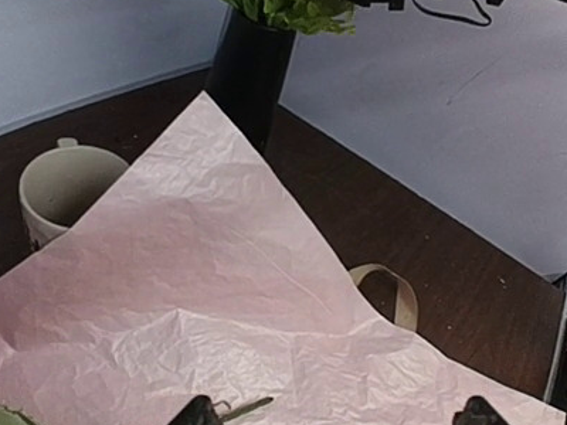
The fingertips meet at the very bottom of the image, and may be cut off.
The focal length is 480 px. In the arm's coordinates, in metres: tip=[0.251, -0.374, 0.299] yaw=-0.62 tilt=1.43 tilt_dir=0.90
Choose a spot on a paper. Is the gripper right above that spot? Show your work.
Paper: pixel (197, 284)
Going straight down, the gripper lands: below the image
Error right in the image ≈ -0.048 m
Error up in the image ≈ 0.212 m
Image right, in the arm's axes = (cos(yaw), sin(yaw)) = (cos(-0.62), sin(-0.62)) = (0.814, -0.581)
Image up, in the arm's axes = (-sin(yaw), cos(yaw)) = (0.581, 0.814)
Move = error right × image right + error up × image up = -0.048 × (0.814, -0.581) + 0.212 × (0.581, 0.814) = (0.084, 0.200) m
Goal = tip + move = (0.251, -0.374) + (0.084, 0.200) = (0.335, -0.174) m
Distance to move = √(0.084² + 0.200²) = 0.217 m
Lined up (within 0.02 m)? 0.217 ≥ 0.02, so no
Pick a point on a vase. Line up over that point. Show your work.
Vase: pixel (247, 74)
Going straight down, the gripper lands: below the image
Error right in the image ≈ -0.063 m
Error up in the image ≈ 0.420 m
Image right, in the arm's axes = (cos(yaw), sin(yaw)) = (cos(-0.62), sin(-0.62)) = (0.814, -0.581)
Image up, in the arm's axes = (-sin(yaw), cos(yaw)) = (0.581, 0.814)
Move = error right × image right + error up × image up = -0.063 × (0.814, -0.581) + 0.420 × (0.581, 0.814) = (0.193, 0.378) m
Goal = tip + move = (0.251, -0.374) + (0.193, 0.378) = (0.444, 0.004) m
Distance to move = √(0.193² + 0.378²) = 0.424 m
Lined up to begin with (within 0.02 m)? 0.424 ≥ 0.02, so no
